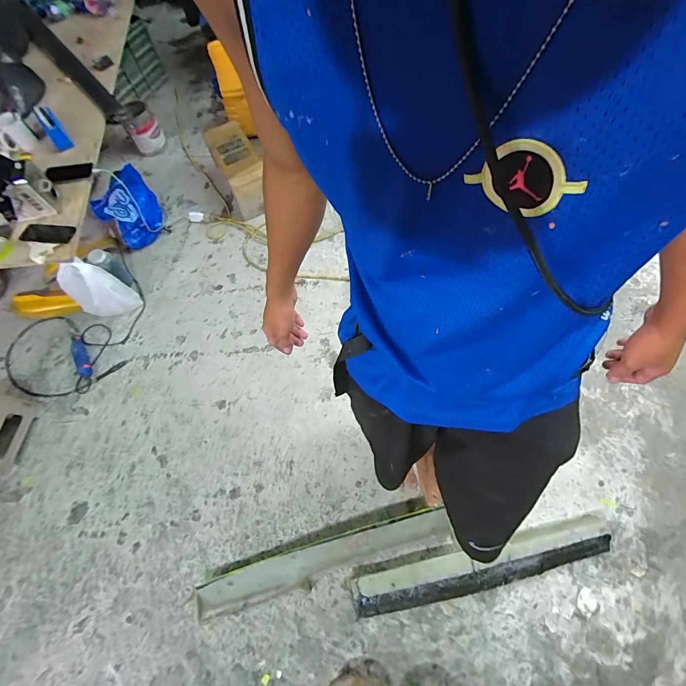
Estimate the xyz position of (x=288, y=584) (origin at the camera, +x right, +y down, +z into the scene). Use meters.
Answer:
(-0.156, 0.691, 1.038)

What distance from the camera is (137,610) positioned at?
1053mm

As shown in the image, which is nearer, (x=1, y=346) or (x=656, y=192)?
(x=656, y=192)

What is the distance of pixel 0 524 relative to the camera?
3.805 feet

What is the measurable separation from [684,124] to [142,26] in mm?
2575

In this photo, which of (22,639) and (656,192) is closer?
(656,192)

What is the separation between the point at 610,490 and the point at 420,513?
627mm

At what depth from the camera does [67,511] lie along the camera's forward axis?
3.848 ft

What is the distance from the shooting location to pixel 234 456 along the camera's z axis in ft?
4.057

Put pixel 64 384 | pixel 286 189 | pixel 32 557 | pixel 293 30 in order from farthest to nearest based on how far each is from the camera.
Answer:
pixel 64 384, pixel 32 557, pixel 286 189, pixel 293 30

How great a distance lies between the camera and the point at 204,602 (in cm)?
101.0

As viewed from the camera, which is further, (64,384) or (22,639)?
(64,384)

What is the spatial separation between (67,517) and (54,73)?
1652 millimetres

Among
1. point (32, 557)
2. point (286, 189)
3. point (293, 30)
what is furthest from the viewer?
point (32, 557)

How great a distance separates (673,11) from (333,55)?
0.479 ft

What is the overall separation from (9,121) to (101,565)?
4.964 ft

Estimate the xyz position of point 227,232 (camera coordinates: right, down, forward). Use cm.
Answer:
(-51.5, -49.3, 162.1)

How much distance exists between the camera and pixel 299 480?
120.6cm

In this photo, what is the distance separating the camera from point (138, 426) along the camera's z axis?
1.287 m

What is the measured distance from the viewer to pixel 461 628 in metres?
1.022

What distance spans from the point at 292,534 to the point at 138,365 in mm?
843

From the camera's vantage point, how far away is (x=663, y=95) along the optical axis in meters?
0.163

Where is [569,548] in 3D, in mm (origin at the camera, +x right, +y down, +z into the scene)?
(647, 587, 1037)
